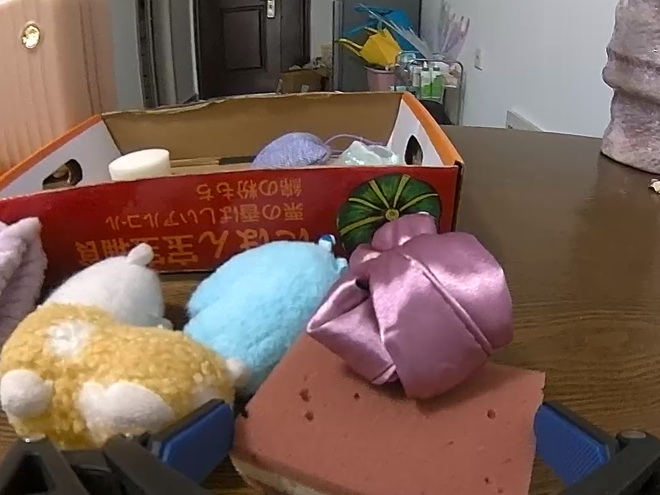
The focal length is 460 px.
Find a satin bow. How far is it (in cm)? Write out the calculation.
Location: (421, 307)
Opposite edges: (364, 379), (478, 241)
Apparent size = √((478 − 364)² + (379 − 241)²) = 179 px
True size ≈ 5.7 cm
Depth = focal length × true size ÷ apparent size = 460 × 5.7 ÷ 179 = 14.6 cm
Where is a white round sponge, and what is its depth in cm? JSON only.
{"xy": [138, 164], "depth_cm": 36.0}
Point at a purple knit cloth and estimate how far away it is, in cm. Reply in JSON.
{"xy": [291, 149], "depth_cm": 30.9}
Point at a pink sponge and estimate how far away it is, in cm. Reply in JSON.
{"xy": [384, 444], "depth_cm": 12.9}
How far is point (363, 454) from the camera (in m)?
0.13
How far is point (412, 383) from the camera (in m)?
0.13
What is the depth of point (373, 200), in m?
0.25
